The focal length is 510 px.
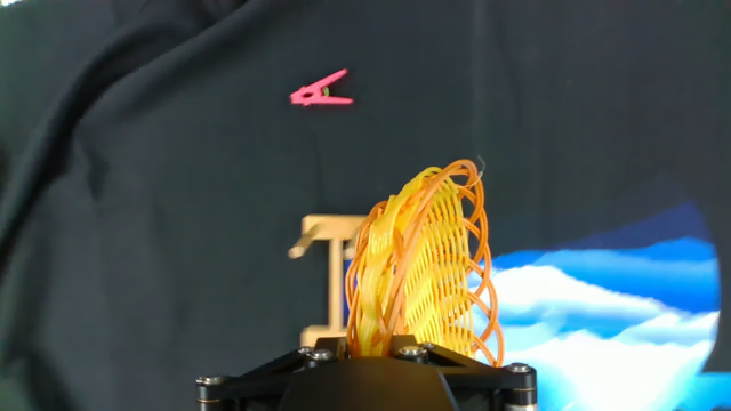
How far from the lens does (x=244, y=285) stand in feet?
1.720

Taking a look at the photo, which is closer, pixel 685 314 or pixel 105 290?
pixel 685 314

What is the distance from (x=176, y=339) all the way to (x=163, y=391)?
60 mm

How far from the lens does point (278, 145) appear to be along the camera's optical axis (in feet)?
1.634

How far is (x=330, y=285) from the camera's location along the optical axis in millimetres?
513

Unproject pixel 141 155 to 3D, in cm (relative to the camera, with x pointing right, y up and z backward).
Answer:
(-22.5, 5.6, -50.9)

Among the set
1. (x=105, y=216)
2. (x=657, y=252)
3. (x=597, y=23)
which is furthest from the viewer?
(x=105, y=216)

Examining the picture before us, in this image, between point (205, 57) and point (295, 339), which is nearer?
point (205, 57)

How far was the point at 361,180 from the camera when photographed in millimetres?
498

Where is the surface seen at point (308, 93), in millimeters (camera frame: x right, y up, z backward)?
(-57, 112, -483)

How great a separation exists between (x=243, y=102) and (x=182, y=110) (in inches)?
2.40

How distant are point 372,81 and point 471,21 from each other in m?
0.103

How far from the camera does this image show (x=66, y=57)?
499 millimetres

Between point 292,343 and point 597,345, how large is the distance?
0.302 m

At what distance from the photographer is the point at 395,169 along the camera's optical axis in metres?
0.493

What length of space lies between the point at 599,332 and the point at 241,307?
355mm

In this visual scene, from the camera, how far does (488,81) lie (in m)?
0.473

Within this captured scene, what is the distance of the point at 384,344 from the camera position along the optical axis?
0.554 feet

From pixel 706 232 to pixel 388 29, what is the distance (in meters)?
0.349

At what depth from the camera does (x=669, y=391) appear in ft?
1.660

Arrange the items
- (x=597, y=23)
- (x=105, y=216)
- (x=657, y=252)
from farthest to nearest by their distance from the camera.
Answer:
1. (x=105, y=216)
2. (x=657, y=252)
3. (x=597, y=23)

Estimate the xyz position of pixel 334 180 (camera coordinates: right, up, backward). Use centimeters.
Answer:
(-3.5, 3.1, -50.0)
